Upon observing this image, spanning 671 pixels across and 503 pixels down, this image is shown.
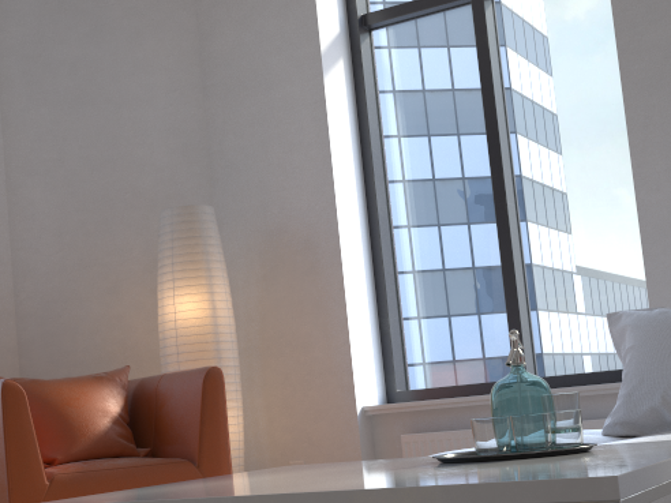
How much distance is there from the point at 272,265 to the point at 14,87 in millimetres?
1481

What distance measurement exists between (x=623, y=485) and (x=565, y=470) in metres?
0.19

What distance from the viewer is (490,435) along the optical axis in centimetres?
240

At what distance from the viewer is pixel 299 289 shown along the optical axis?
5.62 m

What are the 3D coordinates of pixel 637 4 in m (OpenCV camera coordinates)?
(1.20, -0.98, 5.06)

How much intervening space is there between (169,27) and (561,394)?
392 cm

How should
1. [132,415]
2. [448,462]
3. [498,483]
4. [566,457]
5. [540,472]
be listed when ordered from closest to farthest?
[498,483] < [540,472] < [566,457] < [448,462] < [132,415]

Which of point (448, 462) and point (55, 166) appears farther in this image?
point (55, 166)

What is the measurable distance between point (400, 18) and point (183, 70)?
108 centimetres

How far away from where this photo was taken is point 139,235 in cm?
572

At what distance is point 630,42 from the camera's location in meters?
5.06

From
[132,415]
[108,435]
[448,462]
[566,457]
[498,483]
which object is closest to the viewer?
[498,483]

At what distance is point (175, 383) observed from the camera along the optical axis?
4668 millimetres

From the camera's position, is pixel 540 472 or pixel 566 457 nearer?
pixel 540 472

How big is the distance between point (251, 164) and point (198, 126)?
1.16 feet

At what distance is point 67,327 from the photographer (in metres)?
5.53

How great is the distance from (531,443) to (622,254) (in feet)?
10.5

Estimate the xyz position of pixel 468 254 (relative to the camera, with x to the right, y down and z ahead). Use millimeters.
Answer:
(616, 16, 5776)

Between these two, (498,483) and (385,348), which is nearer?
(498,483)

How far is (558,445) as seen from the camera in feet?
8.16

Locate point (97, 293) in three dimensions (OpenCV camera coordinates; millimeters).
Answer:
(-1117, 197, 5605)

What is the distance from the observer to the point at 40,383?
4605mm

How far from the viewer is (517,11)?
5771 millimetres
